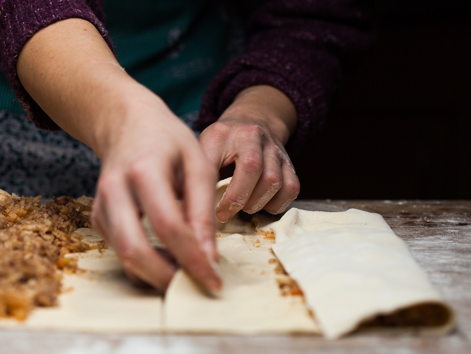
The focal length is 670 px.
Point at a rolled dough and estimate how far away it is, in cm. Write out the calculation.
Pixel: (352, 269)
Edge pixels: (269, 226), (453, 320)
Apparent span = sqrt((453 - 269)^2 + (320 - 226)^2) = 207 px
Physical span ≈ 18.9 cm
Distance = focal length * physical span / apparent span = 670 * 18.9 / 207 = 61.2 cm
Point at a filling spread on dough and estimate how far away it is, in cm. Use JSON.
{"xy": [1, 259], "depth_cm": 59.9}
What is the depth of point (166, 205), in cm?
53.9
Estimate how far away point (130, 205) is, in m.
0.55
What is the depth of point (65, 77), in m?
0.69
